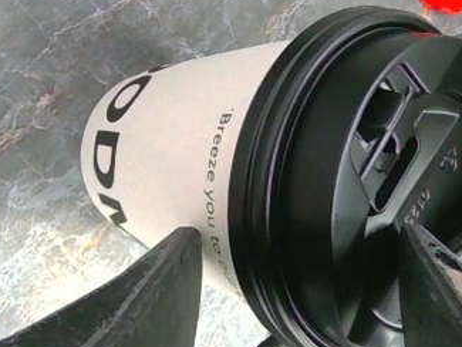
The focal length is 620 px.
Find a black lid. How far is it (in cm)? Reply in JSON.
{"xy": [371, 130], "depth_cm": 13.5}
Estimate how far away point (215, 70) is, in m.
0.164
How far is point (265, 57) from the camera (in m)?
0.151
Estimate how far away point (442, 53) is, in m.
0.148
